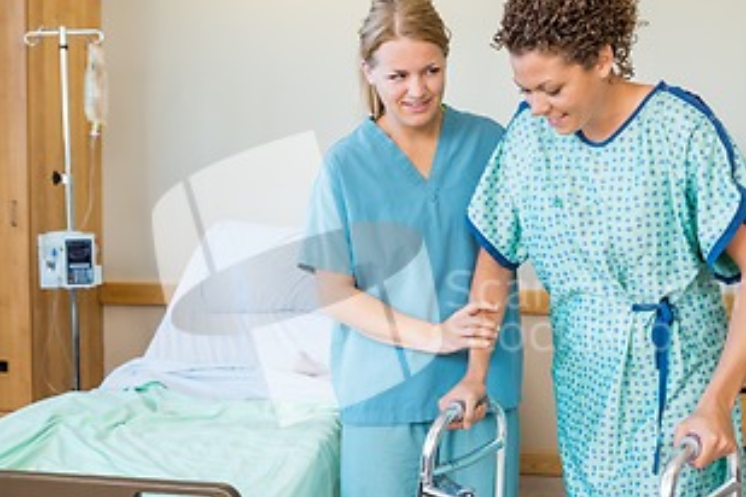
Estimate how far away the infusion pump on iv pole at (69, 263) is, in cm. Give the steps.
Opposite edges: (37, 266), (101, 266)
True size ≈ 21.9 cm
Size in pixels = 101 − 37 = 64 px
Focal length ≈ 970 px
Distance = focal length × true size / size in pixels = 970 × 21.9 / 64 = 331.9 cm
